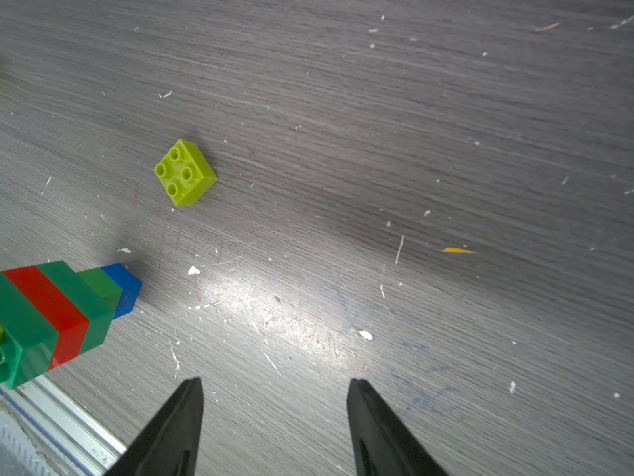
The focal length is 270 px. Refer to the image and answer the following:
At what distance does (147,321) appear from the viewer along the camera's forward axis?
0.225 meters

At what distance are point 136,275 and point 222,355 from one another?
4.12 inches

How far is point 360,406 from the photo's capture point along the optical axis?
0.272ft

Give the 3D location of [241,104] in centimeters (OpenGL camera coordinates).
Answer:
(-5.5, 8.9, -18.6)

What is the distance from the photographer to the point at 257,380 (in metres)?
0.205

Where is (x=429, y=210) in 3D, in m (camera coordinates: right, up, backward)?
(0.064, 0.015, -0.167)

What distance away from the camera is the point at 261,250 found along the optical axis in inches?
7.61

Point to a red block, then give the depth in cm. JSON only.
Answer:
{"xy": [49, 313], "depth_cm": 14.8}

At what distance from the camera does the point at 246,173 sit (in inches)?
7.49

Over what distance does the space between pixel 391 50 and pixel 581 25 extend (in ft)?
0.274

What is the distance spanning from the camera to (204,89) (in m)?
0.191

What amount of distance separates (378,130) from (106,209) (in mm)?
241

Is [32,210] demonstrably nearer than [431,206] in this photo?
No

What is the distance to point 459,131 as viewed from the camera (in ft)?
0.525

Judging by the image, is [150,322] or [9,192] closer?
[150,322]

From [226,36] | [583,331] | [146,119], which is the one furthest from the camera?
[146,119]

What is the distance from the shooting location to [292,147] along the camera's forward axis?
181 mm

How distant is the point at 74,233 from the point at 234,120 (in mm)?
203
